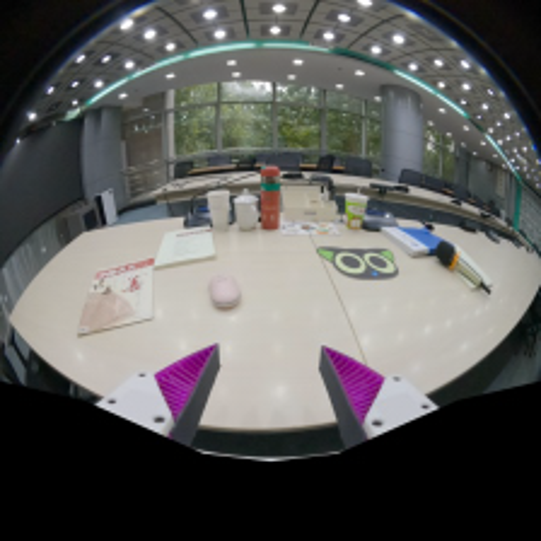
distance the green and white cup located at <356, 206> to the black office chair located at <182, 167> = 434.1 centimetres
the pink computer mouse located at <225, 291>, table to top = 2.5 centimetres
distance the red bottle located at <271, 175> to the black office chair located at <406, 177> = 364.0 centimetres
